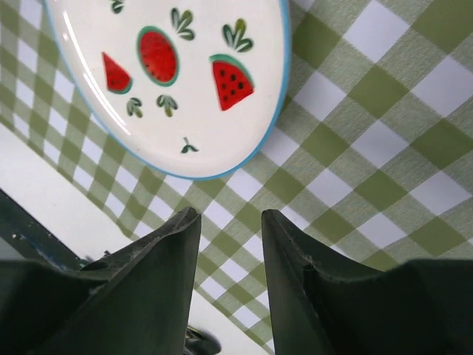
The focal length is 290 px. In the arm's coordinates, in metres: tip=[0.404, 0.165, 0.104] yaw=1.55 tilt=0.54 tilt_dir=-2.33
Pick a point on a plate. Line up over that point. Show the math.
Plate: at (182, 79)
Spot straight below the gripper: (278, 148)
Error right in the image ≈ -0.072 m
Error up in the image ≈ 0.046 m
Image right, in the arm's axes = (cos(yaw), sin(yaw)) = (cos(1.55), sin(1.55)) = (0.021, 1.000)
Image up, in the arm's axes = (-sin(yaw), cos(yaw)) = (-1.000, 0.021)
Move = error right × image right + error up × image up = -0.072 × (0.021, 1.000) + 0.046 × (-1.000, 0.021) = (-0.048, -0.071) m
Target = tip + move = (0.404, 0.165) + (-0.048, -0.071) = (0.356, 0.094) m
Length of the move = √((-0.048)² + (-0.071)²) = 0.086 m
Lined up before moving (within 0.02 m)? 0.086 ≥ 0.02, so no
